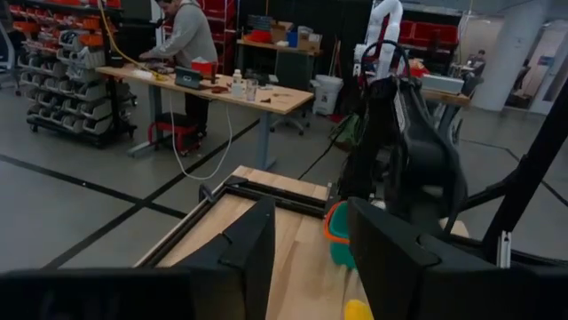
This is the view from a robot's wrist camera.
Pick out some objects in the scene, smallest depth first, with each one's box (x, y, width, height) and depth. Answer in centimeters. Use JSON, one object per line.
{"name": "clear plastic bottle", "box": [232, 69, 12, 29], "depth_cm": 220.1}
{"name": "red box", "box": [191, 62, 26, 16], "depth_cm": 256.1}
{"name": "red step stool", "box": [147, 113, 54, 43], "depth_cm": 290.2}
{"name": "red box", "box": [414, 22, 44, 25], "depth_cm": 382.4}
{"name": "black office chair", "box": [271, 51, 46, 84], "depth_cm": 428.0}
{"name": "cardboard box", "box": [297, 33, 25, 19], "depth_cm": 440.4}
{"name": "cardboard box", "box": [271, 20, 22, 24], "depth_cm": 466.9}
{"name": "white trash bin", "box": [313, 75, 30, 41], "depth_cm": 472.1}
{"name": "black office chair", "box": [513, 66, 18, 26], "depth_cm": 538.9}

